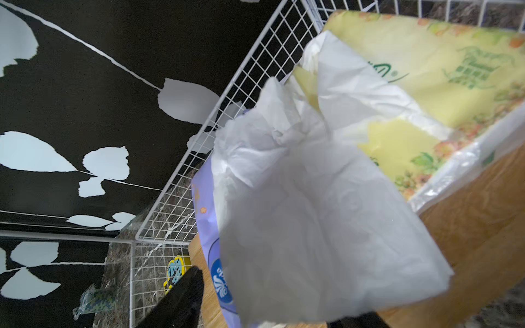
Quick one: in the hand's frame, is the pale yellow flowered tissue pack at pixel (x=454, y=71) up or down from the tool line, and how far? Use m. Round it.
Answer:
up by 0.09 m
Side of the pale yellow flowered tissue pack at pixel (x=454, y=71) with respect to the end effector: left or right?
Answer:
right
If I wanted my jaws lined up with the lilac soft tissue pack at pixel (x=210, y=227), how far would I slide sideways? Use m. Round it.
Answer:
left by 0.04 m
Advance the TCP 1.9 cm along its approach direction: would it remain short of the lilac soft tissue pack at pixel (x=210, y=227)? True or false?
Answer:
true
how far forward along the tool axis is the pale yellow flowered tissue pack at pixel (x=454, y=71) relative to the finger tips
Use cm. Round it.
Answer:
3 cm
